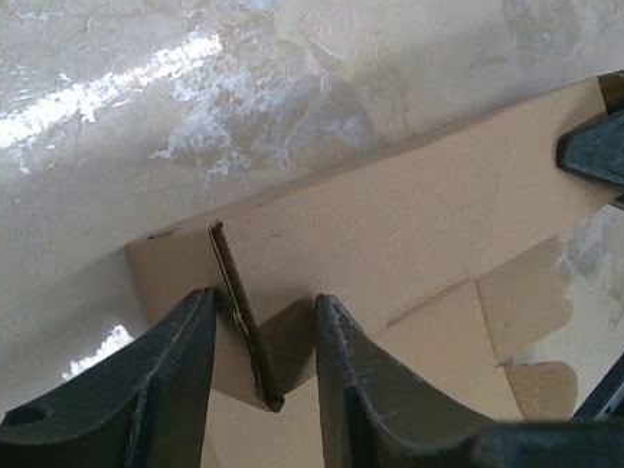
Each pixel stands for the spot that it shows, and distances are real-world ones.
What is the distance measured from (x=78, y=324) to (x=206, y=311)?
100 millimetres

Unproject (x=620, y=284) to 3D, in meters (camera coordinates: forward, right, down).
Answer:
(0.403, 0.218, 0.035)

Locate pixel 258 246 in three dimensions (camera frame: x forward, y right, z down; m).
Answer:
(0.142, -0.014, 0.003)

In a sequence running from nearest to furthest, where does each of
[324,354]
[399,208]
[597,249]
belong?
[324,354], [399,208], [597,249]

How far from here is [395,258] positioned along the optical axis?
0.165 metres

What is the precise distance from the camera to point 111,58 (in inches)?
8.17

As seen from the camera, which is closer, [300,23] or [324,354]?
[324,354]

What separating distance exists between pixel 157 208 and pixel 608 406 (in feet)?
1.148

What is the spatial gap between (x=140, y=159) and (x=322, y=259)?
101mm

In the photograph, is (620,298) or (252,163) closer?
(252,163)

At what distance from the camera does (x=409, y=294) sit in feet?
0.549

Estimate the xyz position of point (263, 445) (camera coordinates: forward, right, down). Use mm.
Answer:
(247, -21, 92)

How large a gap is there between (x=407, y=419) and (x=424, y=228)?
10.5cm

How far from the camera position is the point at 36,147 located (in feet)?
0.639

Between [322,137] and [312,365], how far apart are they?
0.138m

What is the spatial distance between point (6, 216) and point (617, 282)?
0.386 meters

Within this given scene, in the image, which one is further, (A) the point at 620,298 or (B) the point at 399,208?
(A) the point at 620,298

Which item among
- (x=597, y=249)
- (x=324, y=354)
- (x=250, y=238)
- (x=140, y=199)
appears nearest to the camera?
(x=324, y=354)

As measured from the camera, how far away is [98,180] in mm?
207

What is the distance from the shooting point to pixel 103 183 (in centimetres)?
20.8

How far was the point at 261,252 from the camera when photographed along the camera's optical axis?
5.60 inches

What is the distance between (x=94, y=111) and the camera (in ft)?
0.673

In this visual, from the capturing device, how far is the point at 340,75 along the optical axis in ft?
0.872
